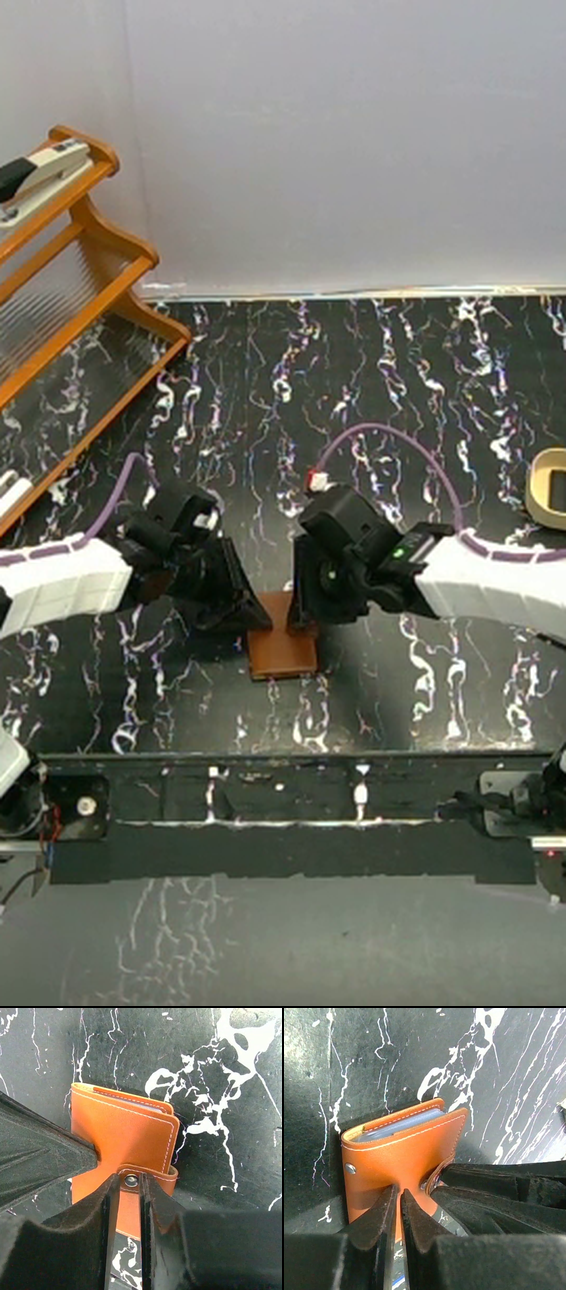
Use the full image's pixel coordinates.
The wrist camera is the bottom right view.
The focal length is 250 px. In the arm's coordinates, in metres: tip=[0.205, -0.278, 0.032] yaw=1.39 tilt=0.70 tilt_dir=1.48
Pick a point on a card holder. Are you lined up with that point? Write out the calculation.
Card holder: at (392, 1155)
Going straight down, the gripper lands at: (380, 1174)
Offset right in the picture ~ -0.002 m
Offset up in the picture ~ 0.032 m
Picture right, in the arm's axes = (cos(yaw), sin(yaw)) = (cos(1.39), sin(1.39)) = (0.180, 0.984)
Picture up, in the arm's axes = (-sin(yaw), cos(yaw)) = (-0.984, 0.180)
Move = offset right * picture right + offset up * picture up = -0.002 * (0.180, 0.984) + 0.032 * (-0.984, 0.180) = (-0.032, 0.004) m
Target = tip + move = (0.205, -0.278) + (-0.032, 0.004) = (0.173, -0.274) m
Length of the move = sqrt((-0.032)**2 + 0.004**2) = 0.032 m
Lined up (within 0.02 m)? 0.032 >= 0.02, so no
